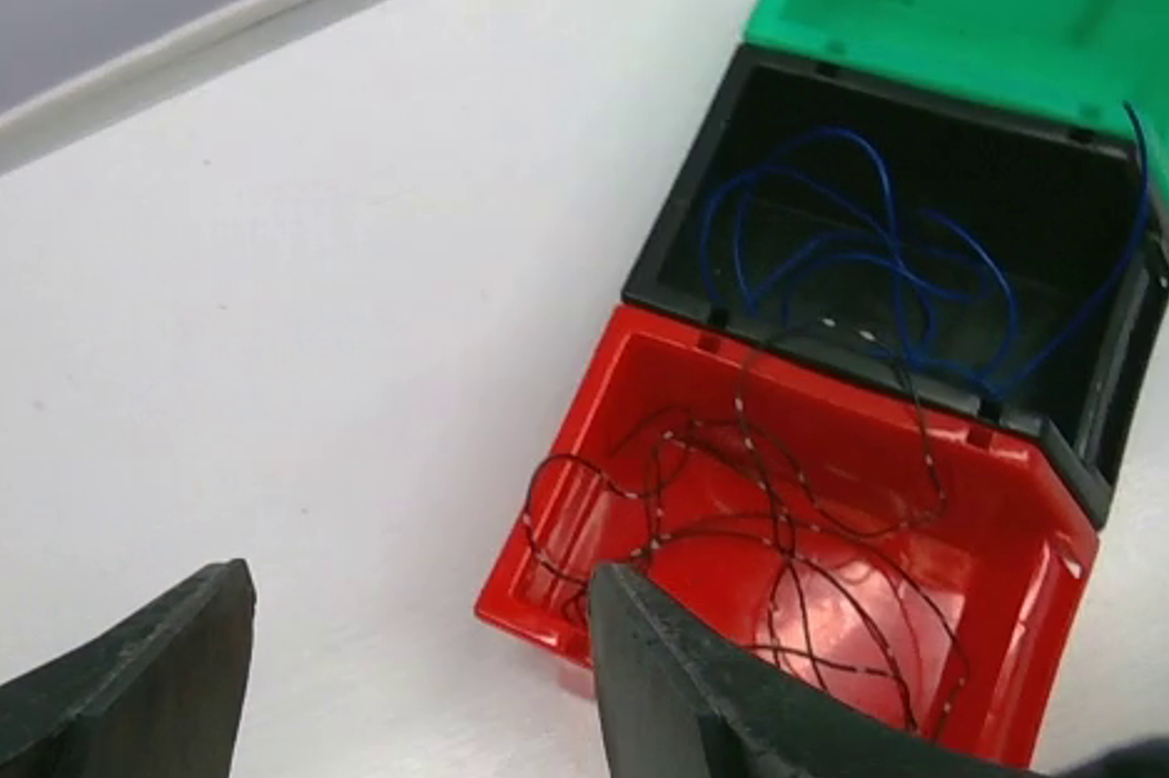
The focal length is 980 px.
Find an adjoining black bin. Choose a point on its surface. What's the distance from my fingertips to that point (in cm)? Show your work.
Where the fingertips would meet: at (419, 579), depth ≈ 14.9 cm
Adjoining black bin: at (1040, 190), depth ≈ 35.8 cm
Ahead = object depth - fingertip depth = 35.8 - 14.9 = 20.9 cm
Right of the fingertips ≈ 22.2 cm
Down from the fingertips ≈ -12.1 cm
Distance = √(ahead² + right² + down²) = √(20.9² + 22.2² + (-12.1)²) = 32.8 cm
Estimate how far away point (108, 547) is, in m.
0.420
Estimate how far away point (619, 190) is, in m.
0.445
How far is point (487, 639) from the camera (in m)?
0.384
